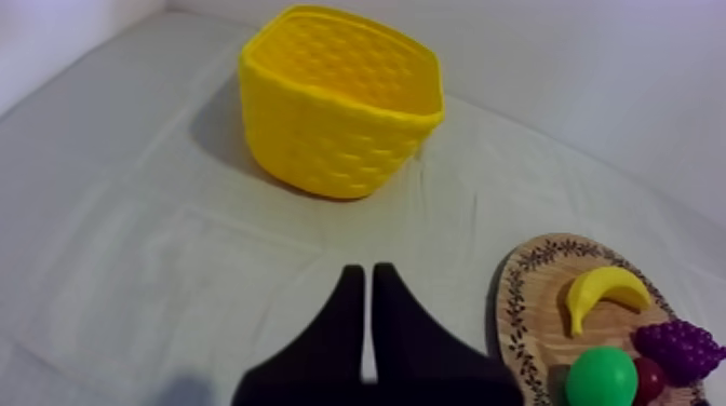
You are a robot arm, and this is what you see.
Is pixel 71,219 more than 10 centimetres from where the picture was taken? Return a boolean.
true
In three-dimensional space, how far apart are pixel 677,252 and pixel 372,95? Roughly is fine. Tell me briefly.
Estimated: 59 centimetres.
I wonder if pixel 372,95 is further away from the camera than pixel 513,363. Return a boolean.
true
Give me the direct distance from pixel 513,363 to pixel 71,219. Roughly is fine. Tell me briefly.
Roughly 41 centimetres in a straight line.
